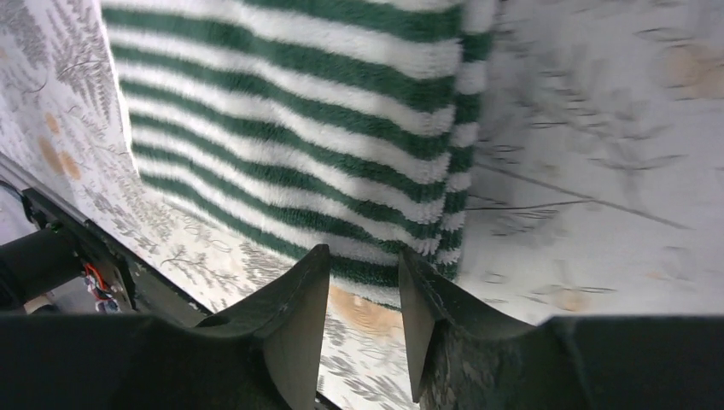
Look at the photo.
What is the Euclidean distance between the point at (628, 280) and the point at (371, 49) in cm?
10.8 cm.

Let me know the depth of the point at (399, 25). Report lengths in cm.
10.8 cm.

Does the point at (139, 254) sit beyond the 73 cm mark from the camera? True or false?
False.

Please report the distance between the lens and the point at (628, 280). Report lengths in cm.
11.4 cm.

Let me know the depth of the point at (35, 254). Report lengths in cm.
36.9 cm.

Please tell me the depth of the point at (465, 65) as seen from the camera. Report lengths in cm.
11.0 cm.

